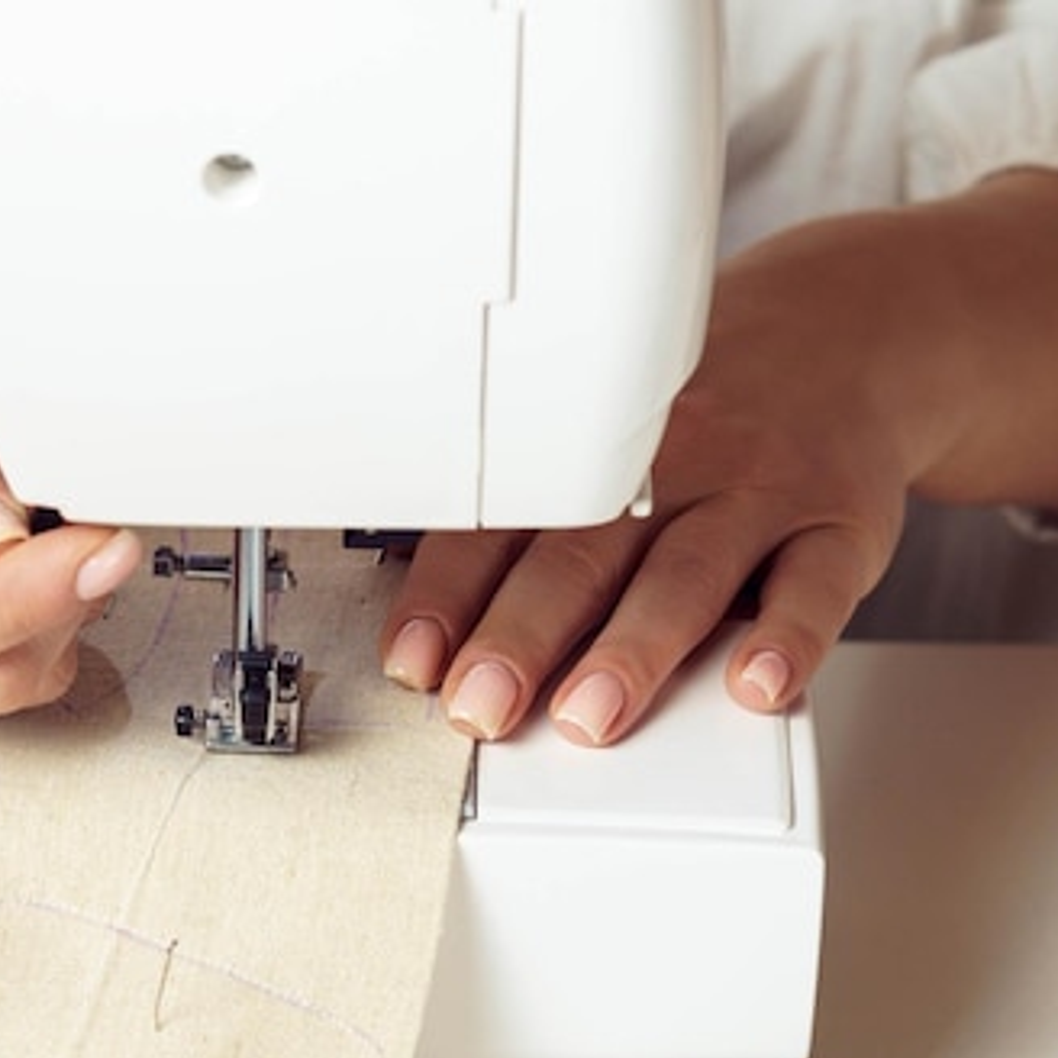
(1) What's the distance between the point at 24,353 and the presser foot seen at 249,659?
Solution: About 9.9 cm.
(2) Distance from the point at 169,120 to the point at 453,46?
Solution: About 5.2 cm.
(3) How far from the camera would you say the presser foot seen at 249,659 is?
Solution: About 94.0 cm.
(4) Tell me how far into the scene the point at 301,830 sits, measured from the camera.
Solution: About 92.2 cm.
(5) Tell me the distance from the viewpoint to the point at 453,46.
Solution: About 83.6 cm.
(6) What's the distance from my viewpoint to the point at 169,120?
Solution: About 84.6 cm.
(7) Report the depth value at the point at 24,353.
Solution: About 87.1 cm.
